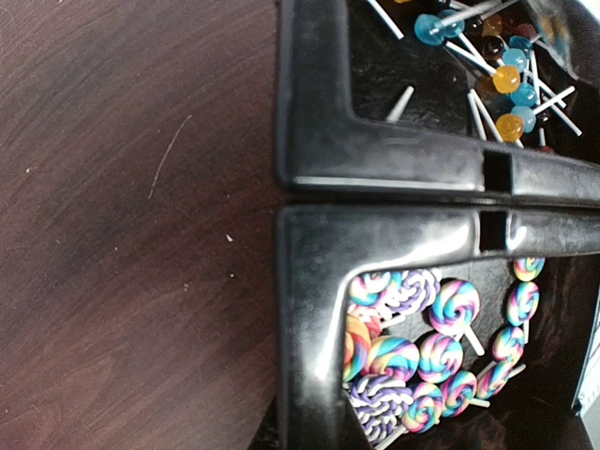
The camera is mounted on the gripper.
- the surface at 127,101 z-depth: 16.3 cm
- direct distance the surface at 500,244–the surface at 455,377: 11.3 cm
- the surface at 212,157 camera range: 17.4 cm
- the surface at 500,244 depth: 5.0 cm
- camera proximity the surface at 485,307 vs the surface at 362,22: the surface at 362,22
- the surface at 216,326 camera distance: 17.9 cm
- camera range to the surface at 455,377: 13.2 cm
